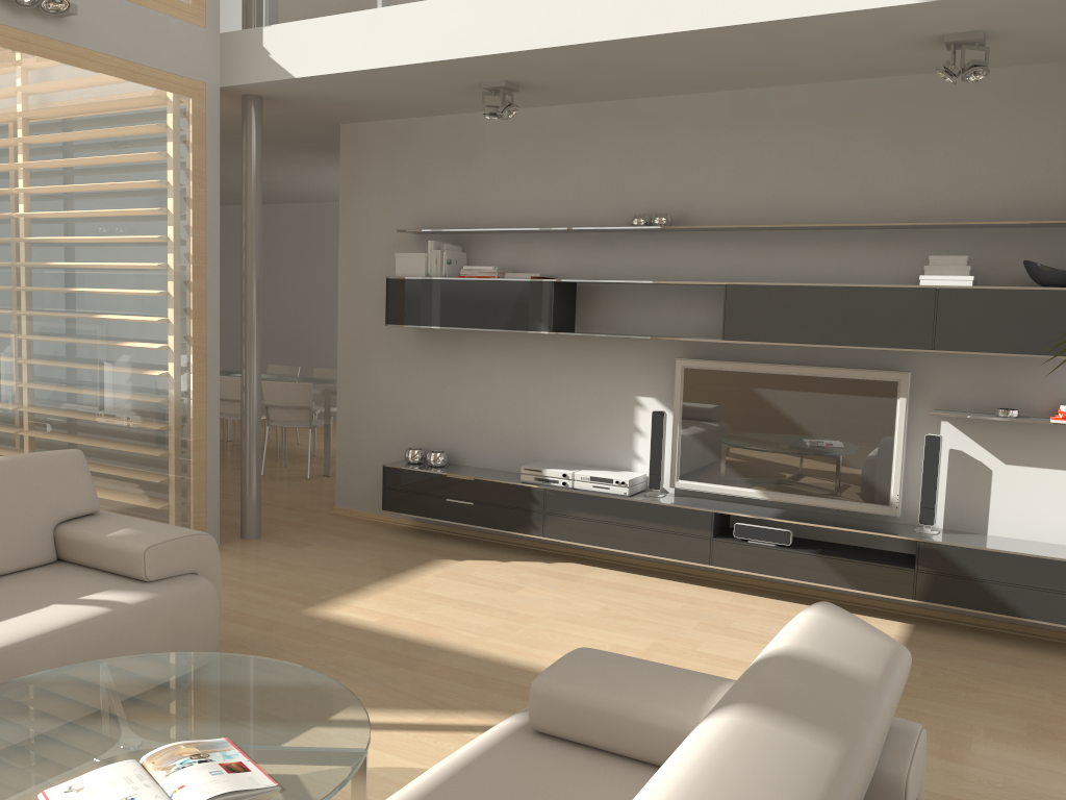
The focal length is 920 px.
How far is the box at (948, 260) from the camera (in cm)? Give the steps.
Edges: (928, 260), (968, 260)
True span ≈ 18.7 cm
Span in pixels = 968 - 928 = 40 px
Depth = focal length · true span / span in pixels = 920 · 18.7 / 40 = 430.1 cm
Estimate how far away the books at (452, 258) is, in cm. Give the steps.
Edges: (452, 244), (452, 277)
True span ≈ 20.4 cm
Span in pixels = 277 - 244 = 33 px
Depth = focal length · true span / span in pixels = 920 · 20.4 / 33 = 568.7 cm
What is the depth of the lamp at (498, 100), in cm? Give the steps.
Edges: (505, 81), (505, 120)
True span ≈ 21.3 cm
Span in pixels = 120 - 81 = 39 px
Depth = focal length · true span / span in pixels = 920 · 21.3 / 39 = 502.5 cm
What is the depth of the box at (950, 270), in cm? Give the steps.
Edges: (923, 269), (970, 271)
True span ≈ 22.3 cm
Span in pixels = √((970 - 923)² + (271 - 269)²) = 47 px
Depth = focal length · true span / span in pixels = 920 · 22.3 / 47 = 436.5 cm
